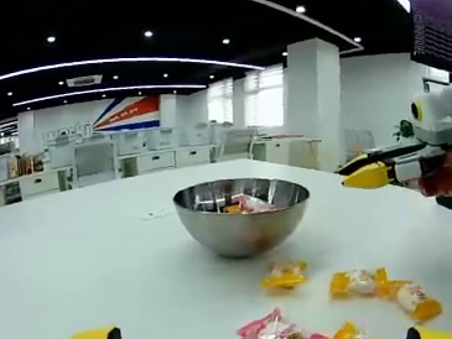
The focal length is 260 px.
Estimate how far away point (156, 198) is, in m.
0.697
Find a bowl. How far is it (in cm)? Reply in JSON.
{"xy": [229, 234], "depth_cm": 30.9}
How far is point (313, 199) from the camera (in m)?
0.659
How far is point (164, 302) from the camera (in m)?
0.272
